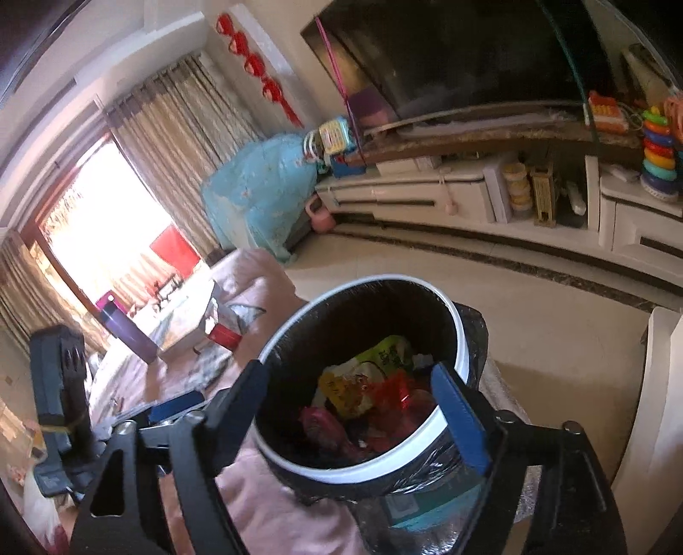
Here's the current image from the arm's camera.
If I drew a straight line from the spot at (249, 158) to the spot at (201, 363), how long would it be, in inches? 71.3 inches
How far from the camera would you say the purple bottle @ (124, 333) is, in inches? 19.0 inches
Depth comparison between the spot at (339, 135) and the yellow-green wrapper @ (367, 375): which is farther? the spot at (339, 135)
